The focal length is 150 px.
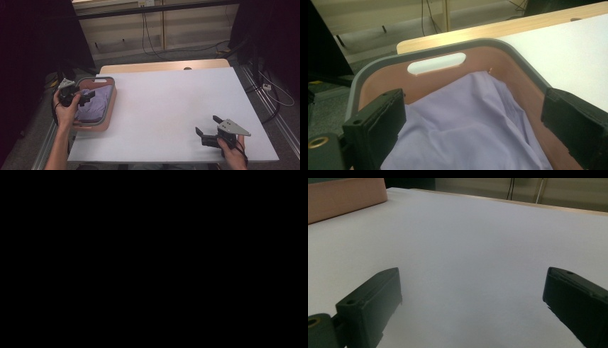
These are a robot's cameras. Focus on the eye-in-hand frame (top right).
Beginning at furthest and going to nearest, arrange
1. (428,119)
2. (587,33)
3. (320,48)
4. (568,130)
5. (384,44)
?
(384,44) → (320,48) → (587,33) → (428,119) → (568,130)

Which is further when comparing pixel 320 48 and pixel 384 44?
pixel 384 44

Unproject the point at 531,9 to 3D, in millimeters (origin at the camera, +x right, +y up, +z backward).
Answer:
(683, 706, -1425)

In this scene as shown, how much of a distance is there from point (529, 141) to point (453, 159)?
9.0cm

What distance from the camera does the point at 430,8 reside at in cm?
127.4

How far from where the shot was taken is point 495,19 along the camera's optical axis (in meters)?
1.736

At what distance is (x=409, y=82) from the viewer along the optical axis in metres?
0.218

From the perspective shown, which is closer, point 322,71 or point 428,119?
point 428,119

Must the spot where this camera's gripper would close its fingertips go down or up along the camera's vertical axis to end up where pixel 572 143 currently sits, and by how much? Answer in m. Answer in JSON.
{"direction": "down", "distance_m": 0.020}

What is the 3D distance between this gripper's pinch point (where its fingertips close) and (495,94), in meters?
0.103

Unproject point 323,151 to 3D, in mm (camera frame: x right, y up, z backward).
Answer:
(-46, -23, -52)

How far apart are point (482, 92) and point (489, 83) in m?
0.020

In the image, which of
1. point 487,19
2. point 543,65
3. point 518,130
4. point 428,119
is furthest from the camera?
point 487,19

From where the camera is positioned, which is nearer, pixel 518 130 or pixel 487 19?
pixel 518 130

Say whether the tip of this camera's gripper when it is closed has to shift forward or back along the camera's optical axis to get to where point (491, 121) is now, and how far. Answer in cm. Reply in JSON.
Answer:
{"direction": "forward", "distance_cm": 8.0}

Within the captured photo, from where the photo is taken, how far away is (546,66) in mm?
308

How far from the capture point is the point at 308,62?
3.121 feet

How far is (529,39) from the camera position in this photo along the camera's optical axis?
0.370 metres

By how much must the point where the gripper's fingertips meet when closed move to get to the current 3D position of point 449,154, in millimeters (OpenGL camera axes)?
(-20, -70, -57)

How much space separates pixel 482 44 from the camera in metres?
0.216

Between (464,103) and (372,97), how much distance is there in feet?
0.394

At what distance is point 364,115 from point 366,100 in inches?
4.90

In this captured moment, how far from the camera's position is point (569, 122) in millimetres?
73

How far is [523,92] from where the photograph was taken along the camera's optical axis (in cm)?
19.1

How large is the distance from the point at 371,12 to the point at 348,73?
475mm

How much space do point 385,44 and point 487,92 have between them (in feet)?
4.788

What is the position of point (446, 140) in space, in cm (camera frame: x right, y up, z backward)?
(-1.4, -6.5, -18.0)
